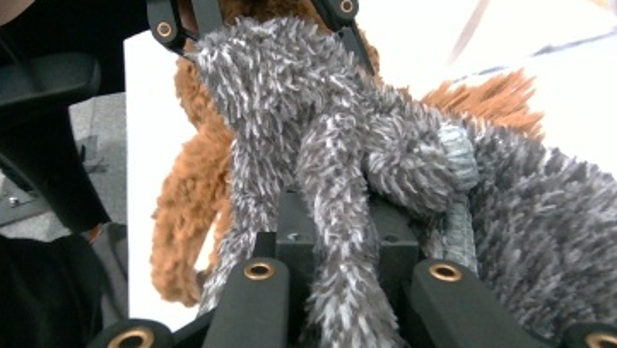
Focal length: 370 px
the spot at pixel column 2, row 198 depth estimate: 128.3cm.
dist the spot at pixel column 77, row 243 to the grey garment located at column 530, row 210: 46.9cm.
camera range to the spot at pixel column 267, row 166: 11.0cm.
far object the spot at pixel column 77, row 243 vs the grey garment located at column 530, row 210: The spot at pixel column 77, row 243.
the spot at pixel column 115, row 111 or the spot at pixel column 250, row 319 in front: The spot at pixel column 250, row 319.
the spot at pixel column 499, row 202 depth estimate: 9.7cm.
